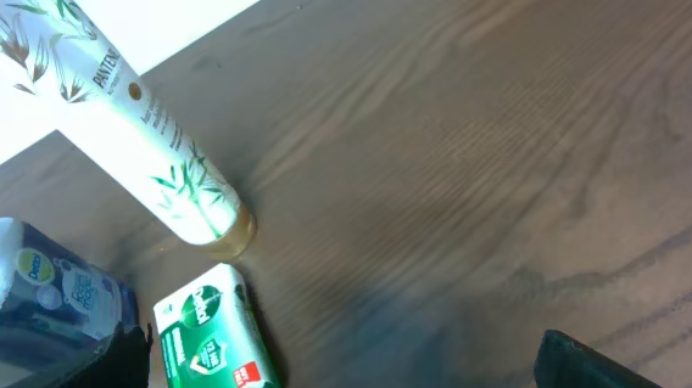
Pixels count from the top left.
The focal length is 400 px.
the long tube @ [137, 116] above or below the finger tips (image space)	above
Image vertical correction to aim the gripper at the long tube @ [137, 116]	up
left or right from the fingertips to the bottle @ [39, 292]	left
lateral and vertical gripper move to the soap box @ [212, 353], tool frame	3 inches left, 3 inches down
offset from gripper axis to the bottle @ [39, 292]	6 inches left, 2 inches down
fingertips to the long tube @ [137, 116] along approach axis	5 inches
